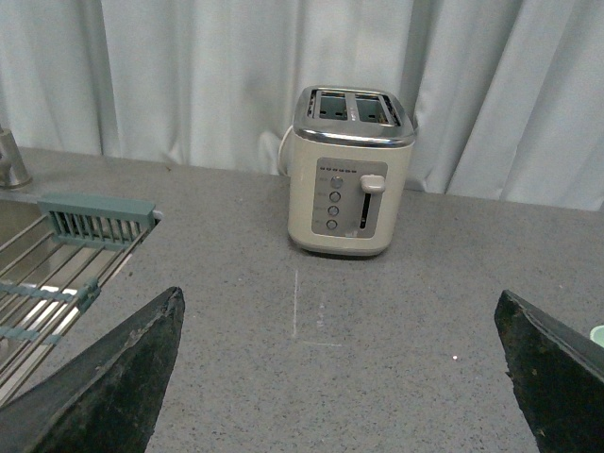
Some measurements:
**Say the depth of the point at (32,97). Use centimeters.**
The depth is 73.5 centimeters.

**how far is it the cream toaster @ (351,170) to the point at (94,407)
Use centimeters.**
I get 41.0 centimeters.

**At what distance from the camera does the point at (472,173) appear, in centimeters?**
Close to 68.6 centimeters.

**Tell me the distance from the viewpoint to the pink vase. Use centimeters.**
I can't answer that: there isn't a pink vase in the photo.

